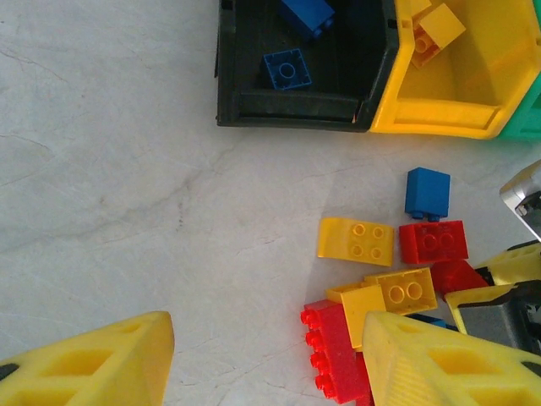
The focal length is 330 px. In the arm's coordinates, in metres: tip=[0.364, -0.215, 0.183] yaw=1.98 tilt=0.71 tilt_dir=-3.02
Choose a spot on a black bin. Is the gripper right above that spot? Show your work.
Black bin: pixel (287, 112)
Going straight down, the gripper lands at: (217, 298)
Gap right in the picture ≈ 0.045 m
Gap up in the picture ≈ 0.133 m
Picture right, in the arm's axes = (cos(yaw), sin(yaw)) = (cos(1.98), sin(1.98)) = (-0.398, 0.917)
Picture up, in the arm's axes = (-sin(yaw), cos(yaw)) = (-0.917, -0.398)
Move = gap right · picture right + gap up · picture up = 0.045 · (-0.398, 0.917) + 0.133 · (-0.917, -0.398) = (-0.140, -0.012) m
Target = tip + move = (0.364, -0.215) + (-0.140, -0.012) = (0.224, -0.227) m
Length of the move = √((-0.140)² + (-0.012)²) = 0.141 m
Lined up (within 0.02 m)? 0.141 ≥ 0.02, so no
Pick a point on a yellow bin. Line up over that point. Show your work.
Yellow bin: pixel (439, 129)
Going straight down, the gripper lands at: (217, 298)
Gap right in the picture ≈ 0.176 m
Gap up in the picture ≈ 0.132 m
Picture right, in the arm's axes = (cos(yaw), sin(yaw)) = (cos(1.98), sin(1.98)) = (-0.398, 0.917)
Picture up, in the arm's axes = (-sin(yaw), cos(yaw)) = (-0.917, -0.398)
Move = gap right · picture right + gap up · picture up = 0.176 · (-0.398, 0.917) + 0.132 · (-0.917, -0.398) = (-0.191, 0.109) m
Target = tip + move = (0.364, -0.215) + (-0.191, 0.109) = (0.173, -0.106) m
Length of the move = √((-0.191)² + 0.109²) = 0.220 m
Already lined up (within 0.02 m)? 0.220 ≥ 0.02, so no
